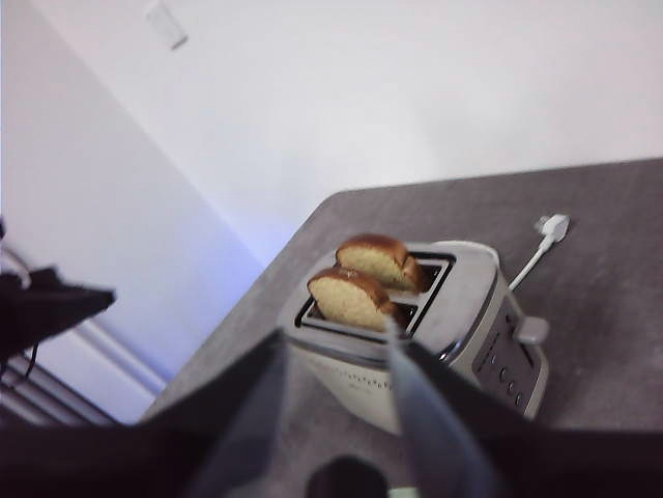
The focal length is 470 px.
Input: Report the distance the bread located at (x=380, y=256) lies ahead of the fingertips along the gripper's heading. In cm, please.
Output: 33.6 cm
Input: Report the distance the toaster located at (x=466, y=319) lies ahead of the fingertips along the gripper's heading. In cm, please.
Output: 23.9 cm
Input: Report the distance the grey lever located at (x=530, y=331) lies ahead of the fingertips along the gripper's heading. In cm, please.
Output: 25.4 cm
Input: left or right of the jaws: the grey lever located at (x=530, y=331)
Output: right
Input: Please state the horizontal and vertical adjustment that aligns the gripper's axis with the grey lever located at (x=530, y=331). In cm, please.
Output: right: 17.4 cm, down: 15.3 cm
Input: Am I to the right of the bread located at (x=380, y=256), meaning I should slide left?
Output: no
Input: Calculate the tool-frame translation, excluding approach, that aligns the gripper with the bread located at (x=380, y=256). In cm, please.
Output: right: 4.4 cm, down: 11.3 cm
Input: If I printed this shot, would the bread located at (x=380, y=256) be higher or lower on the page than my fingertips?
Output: higher
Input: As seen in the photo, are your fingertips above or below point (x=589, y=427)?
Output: above
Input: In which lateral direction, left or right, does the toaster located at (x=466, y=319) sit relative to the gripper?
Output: right
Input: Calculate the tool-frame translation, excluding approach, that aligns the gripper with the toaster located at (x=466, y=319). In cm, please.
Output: right: 11.0 cm, down: 13.2 cm
